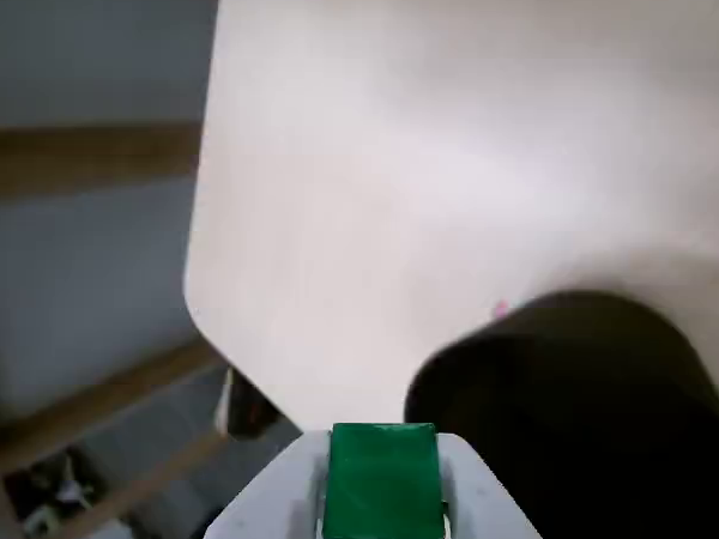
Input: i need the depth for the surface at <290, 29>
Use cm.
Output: The surface at <290, 29> sits about 24.6cm away.
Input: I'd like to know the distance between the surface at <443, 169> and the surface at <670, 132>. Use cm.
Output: 8.9cm
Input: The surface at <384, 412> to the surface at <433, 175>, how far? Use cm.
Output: roughly 15.8cm
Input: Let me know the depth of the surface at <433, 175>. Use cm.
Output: 22.2cm from the camera.
